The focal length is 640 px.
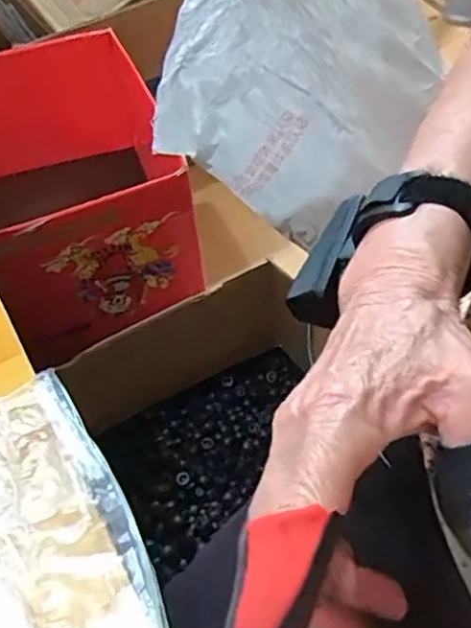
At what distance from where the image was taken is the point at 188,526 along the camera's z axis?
66.5 centimetres

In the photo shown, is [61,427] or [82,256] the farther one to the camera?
[82,256]

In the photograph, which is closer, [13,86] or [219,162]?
[219,162]

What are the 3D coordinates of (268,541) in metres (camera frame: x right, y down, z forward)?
(0.008, 0.060, 0.172)

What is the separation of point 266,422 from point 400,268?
0.510 m

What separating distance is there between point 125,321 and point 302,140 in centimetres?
33.8

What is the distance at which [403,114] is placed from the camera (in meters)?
0.622

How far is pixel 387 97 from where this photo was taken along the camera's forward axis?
0.595m

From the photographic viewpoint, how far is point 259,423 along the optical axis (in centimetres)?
75.2

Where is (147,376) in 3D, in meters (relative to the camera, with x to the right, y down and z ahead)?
(-0.101, 0.071, 0.724)

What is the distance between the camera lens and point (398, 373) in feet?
0.703

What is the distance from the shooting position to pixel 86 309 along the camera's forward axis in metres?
0.731

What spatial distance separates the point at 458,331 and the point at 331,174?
35.4 centimetres

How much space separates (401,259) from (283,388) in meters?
0.530

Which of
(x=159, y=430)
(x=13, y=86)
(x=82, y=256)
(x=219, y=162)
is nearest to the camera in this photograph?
(x=219, y=162)

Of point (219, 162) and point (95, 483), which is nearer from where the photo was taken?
point (95, 483)

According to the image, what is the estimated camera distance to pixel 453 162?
0.294m

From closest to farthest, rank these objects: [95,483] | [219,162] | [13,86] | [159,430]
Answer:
[95,483], [219,162], [159,430], [13,86]

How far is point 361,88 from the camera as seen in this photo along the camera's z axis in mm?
580

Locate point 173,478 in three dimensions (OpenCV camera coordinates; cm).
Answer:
(-6.7, 17.6, 68.6)

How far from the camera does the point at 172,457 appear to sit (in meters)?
0.710

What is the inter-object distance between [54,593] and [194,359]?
500 mm

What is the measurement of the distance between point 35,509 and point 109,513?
33 millimetres
